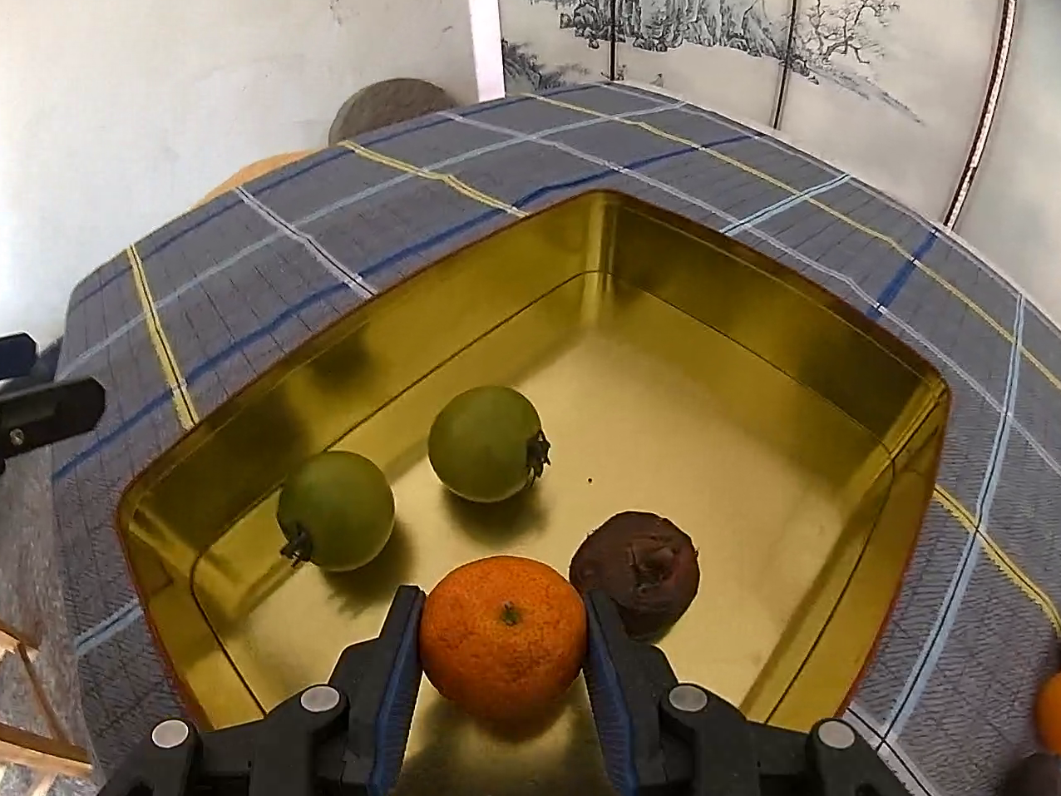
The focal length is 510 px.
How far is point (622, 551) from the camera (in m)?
0.14
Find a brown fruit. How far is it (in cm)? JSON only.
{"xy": [636, 574], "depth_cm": 13.1}
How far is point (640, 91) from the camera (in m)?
0.47
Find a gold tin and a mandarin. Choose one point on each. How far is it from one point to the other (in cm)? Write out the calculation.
Gold tin: at (772, 339), depth ≈ 19.1 cm
Mandarin: at (503, 636), depth ≈ 9.6 cm
Gap in the image plane ≈ 14.5 cm
Depth gap = 19.1 - 9.6 = 9.5 cm
Distance = √(gap in the image plane² + depth gap²) = √(14.5² + 9.5²) = 17.3 cm
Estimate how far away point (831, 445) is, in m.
0.17
